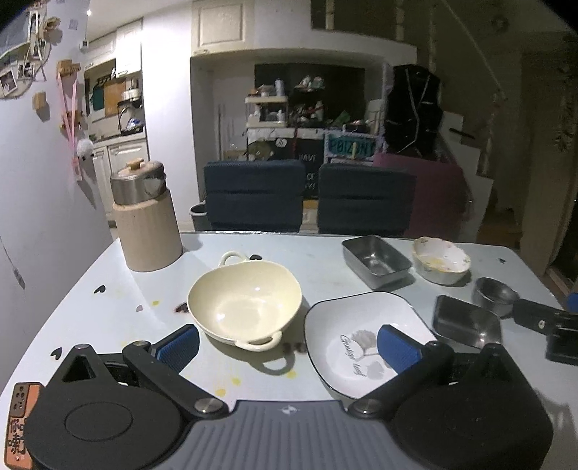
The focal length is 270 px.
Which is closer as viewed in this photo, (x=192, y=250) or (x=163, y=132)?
(x=192, y=250)

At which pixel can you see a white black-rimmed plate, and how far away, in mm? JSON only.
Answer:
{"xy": [346, 337], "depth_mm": 410}

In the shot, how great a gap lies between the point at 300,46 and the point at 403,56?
0.763 metres

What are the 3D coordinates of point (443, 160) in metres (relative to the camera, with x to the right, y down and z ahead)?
(1.262, -0.850, 1.830)

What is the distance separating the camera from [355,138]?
6.129 feet

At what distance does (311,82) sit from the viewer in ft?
5.667

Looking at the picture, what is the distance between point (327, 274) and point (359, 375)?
0.239 metres

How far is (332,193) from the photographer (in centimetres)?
96.5

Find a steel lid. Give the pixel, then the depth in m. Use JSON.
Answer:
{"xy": [138, 186], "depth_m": 0.458}

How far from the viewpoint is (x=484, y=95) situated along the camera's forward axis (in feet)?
4.812

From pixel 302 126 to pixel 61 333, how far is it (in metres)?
2.049

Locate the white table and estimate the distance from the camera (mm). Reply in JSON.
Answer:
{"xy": [108, 317], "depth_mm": 421}

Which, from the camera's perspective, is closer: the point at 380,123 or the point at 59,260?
the point at 59,260

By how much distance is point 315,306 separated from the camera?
405mm

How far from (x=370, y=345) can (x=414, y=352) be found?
31.6 centimetres

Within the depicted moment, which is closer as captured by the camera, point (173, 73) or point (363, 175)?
point (363, 175)

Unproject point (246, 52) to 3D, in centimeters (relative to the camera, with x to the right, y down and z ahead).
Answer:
(-32.3, -160.9, 157.0)

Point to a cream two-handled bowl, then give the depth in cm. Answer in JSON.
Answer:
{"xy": [245, 303], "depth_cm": 47.4}

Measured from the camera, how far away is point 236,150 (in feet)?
7.865

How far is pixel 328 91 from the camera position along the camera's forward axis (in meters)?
1.970

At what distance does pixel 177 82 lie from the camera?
1627 millimetres
